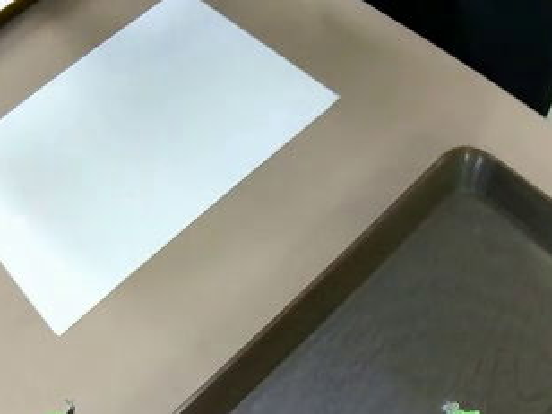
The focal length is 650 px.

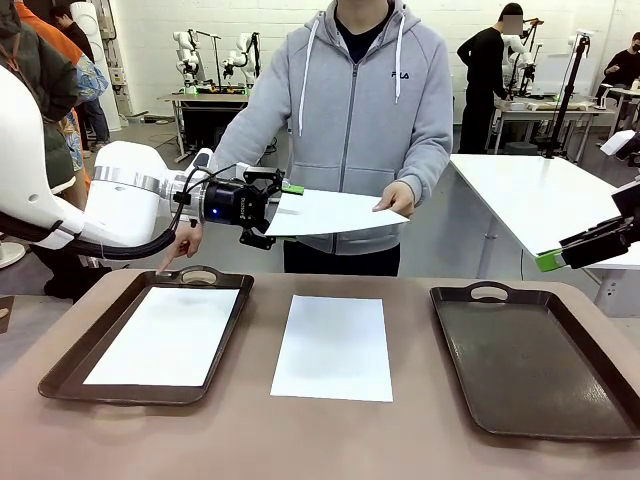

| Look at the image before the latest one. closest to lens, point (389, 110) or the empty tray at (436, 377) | empty tray at (436, 377) |
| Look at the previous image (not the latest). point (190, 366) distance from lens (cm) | 39.0 |
